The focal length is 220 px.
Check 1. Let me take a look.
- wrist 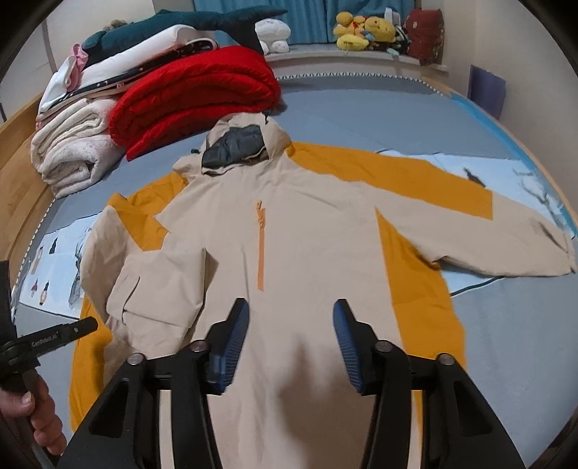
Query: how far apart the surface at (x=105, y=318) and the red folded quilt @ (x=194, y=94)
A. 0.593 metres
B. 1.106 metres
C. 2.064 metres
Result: A.
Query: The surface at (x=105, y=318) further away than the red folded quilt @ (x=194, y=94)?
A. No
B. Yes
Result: A.
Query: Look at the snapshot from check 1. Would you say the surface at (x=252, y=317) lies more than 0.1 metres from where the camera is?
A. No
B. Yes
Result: B.
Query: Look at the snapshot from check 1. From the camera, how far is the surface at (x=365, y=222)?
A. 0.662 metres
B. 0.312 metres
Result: B.
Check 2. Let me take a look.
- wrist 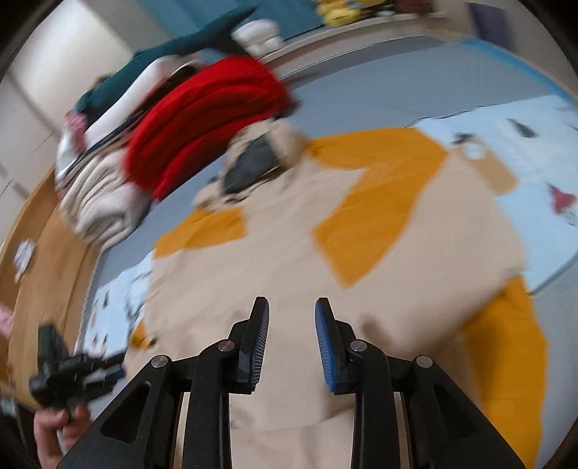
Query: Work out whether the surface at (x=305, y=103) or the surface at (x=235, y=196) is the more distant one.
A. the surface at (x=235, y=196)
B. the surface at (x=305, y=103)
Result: B.
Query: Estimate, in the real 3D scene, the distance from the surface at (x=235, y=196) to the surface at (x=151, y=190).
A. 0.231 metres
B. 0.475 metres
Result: B.
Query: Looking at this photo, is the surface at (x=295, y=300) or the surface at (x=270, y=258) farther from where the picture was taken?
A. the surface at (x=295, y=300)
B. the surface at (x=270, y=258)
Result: B.
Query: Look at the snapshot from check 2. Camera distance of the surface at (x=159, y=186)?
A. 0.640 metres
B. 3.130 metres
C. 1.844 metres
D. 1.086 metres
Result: A.
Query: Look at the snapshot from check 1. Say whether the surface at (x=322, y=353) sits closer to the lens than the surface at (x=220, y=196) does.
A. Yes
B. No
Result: A.
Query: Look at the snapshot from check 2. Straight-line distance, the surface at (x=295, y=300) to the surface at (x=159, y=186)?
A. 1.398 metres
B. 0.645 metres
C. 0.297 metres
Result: B.
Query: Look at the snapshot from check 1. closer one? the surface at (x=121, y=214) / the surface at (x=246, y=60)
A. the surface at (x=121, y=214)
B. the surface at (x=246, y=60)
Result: A.
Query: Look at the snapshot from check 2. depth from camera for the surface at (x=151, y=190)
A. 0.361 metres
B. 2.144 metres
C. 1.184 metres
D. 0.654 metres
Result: D.
